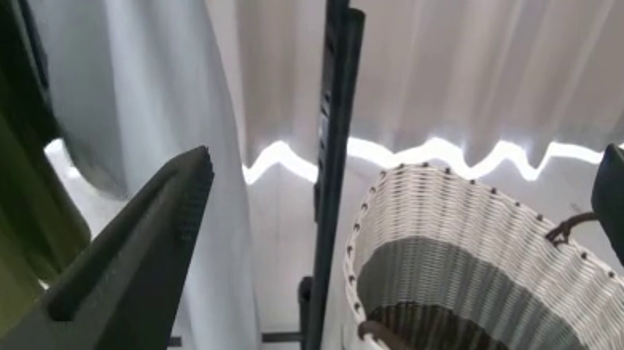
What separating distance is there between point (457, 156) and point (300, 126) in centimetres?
45.1

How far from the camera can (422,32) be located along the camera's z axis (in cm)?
116.0

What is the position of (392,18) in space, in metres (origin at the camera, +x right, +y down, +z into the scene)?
(0.180, -0.351, 1.137)

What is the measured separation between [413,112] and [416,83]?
0.295 ft

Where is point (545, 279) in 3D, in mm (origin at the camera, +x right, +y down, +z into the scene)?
(341, 152, 723)

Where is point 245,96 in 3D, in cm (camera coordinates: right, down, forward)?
(-15.9, -19.6, 129.5)

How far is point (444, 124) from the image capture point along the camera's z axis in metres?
1.363

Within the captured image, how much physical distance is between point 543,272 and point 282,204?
69.8 cm

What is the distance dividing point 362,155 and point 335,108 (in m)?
0.882

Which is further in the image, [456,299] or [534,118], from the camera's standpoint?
[534,118]

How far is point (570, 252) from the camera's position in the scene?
0.662 meters

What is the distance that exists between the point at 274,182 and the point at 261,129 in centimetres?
14.7

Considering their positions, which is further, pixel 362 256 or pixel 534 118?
pixel 534 118

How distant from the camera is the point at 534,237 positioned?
0.704 metres

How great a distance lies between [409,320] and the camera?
3.046ft

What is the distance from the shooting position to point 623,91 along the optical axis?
128.4 centimetres

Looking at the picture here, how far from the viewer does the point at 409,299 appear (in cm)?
92.9

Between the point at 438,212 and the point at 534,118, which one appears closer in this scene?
the point at 438,212

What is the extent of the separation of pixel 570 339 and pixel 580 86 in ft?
2.585

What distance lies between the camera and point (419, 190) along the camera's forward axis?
0.791 metres

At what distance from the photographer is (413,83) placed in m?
1.267
